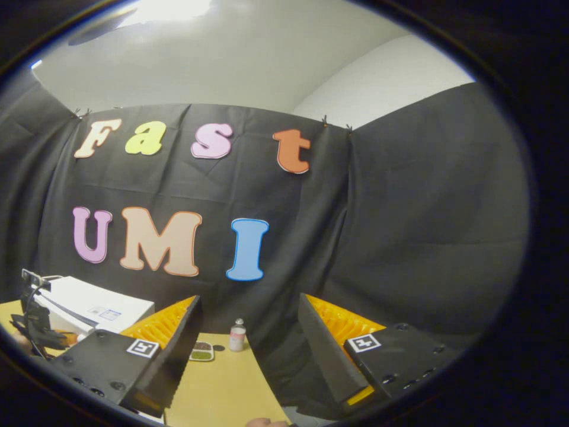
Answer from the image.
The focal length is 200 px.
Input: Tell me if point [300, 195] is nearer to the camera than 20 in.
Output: No.
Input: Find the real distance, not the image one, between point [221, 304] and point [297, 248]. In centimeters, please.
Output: It's about 45.6 cm.
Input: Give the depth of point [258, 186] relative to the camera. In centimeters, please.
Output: Looks like 85.0 cm.
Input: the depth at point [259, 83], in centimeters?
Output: The depth is 164.1 cm.
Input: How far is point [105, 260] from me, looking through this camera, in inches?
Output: The depth is 21.7 in.
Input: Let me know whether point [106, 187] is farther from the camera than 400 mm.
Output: Yes.
